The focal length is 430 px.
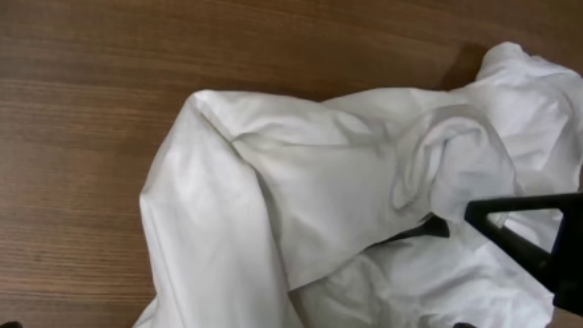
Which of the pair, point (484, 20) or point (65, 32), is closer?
point (65, 32)

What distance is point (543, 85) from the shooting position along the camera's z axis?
359 millimetres

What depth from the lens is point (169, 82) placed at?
0.288 metres

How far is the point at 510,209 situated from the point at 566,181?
0.113m

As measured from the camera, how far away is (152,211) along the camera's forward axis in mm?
246

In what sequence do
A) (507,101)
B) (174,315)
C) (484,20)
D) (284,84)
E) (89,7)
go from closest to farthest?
(174,315) → (89,7) → (284,84) → (507,101) → (484,20)

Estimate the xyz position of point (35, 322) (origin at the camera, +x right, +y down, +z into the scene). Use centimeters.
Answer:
(-16.8, 10.3, 25.8)

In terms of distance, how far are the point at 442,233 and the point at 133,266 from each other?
0.240m

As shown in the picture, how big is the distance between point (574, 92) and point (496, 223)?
128 millimetres

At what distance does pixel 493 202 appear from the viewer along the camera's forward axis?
305mm

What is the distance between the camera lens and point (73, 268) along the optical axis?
0.267m

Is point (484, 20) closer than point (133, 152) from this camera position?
No

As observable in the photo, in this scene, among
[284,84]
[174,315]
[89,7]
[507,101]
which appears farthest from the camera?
[507,101]

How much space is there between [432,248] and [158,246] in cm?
22.4

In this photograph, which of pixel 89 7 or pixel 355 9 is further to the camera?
pixel 355 9

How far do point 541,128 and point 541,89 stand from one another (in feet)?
0.099

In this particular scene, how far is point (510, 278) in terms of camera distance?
14.69 inches

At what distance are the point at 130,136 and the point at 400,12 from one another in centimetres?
22.3

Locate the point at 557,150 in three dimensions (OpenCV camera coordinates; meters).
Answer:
(0.205, -0.009, 0.360)

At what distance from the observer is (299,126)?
288 millimetres

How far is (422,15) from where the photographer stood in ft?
1.163

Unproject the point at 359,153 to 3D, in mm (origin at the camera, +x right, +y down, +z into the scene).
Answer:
(44, -7, 297)

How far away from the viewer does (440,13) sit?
36.0 centimetres
